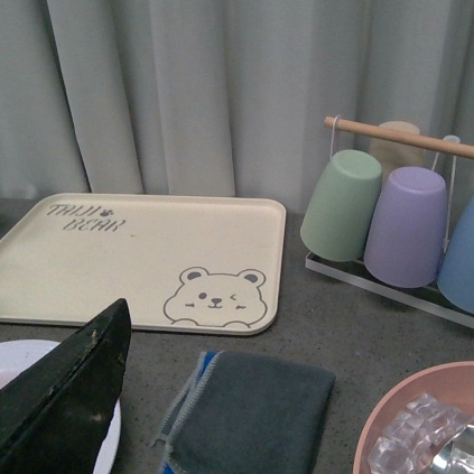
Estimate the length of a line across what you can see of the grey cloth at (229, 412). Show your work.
Physical span ~ 13.5 cm
Edge pixels: (168, 412), (324, 412)
Span in the image = 324 - 168 = 156 px
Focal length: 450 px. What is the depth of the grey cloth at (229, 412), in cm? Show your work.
Distance from the camera = focal length * physical span / span in the image = 450 * 13.5 / 156 = 38.9 cm
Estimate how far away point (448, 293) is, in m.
0.436
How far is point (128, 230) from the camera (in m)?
0.642
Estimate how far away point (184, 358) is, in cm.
44.6
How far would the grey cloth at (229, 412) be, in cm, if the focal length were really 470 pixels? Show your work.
Distance from the camera = focal length * physical span / span in the image = 470 * 13.5 / 156 = 40.7 cm
